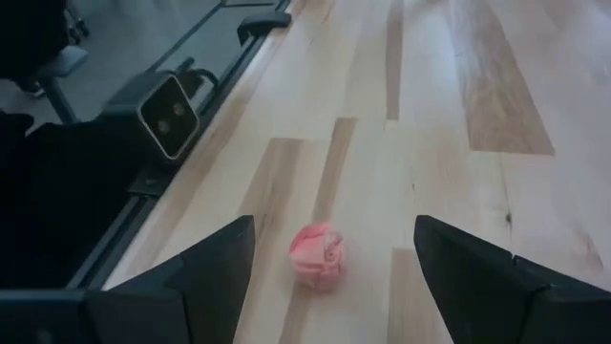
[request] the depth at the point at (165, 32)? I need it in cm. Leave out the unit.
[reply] 251
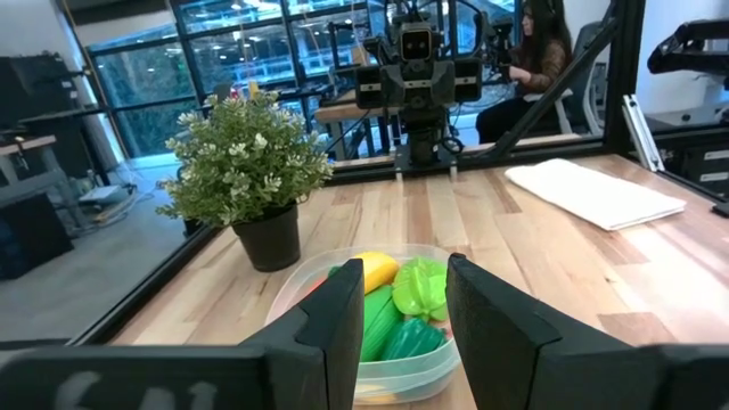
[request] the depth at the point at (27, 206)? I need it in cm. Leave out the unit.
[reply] 297
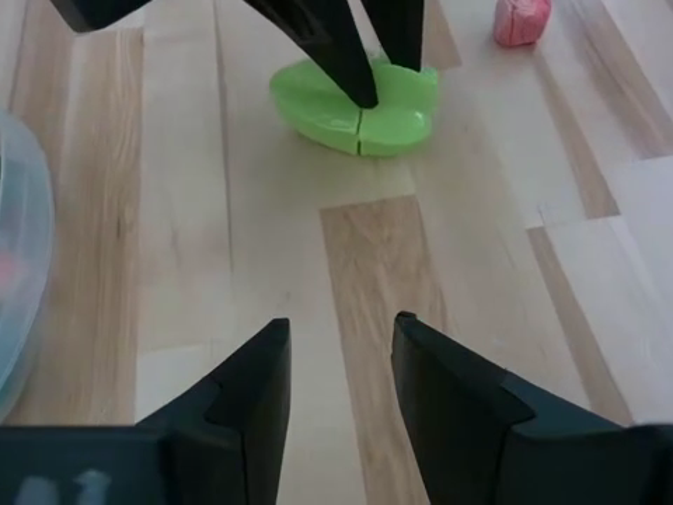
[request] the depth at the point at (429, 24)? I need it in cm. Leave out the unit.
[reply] 27
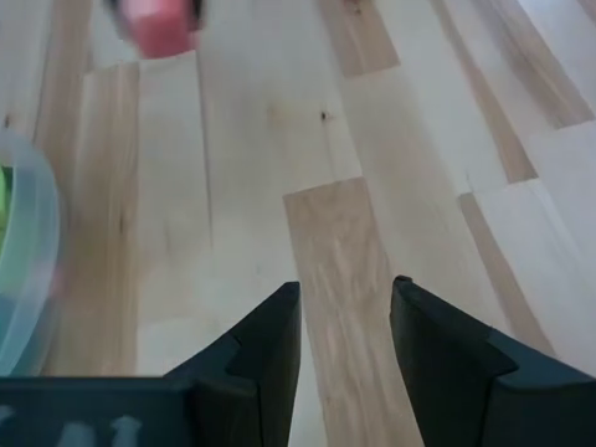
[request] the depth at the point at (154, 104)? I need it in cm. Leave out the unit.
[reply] 28
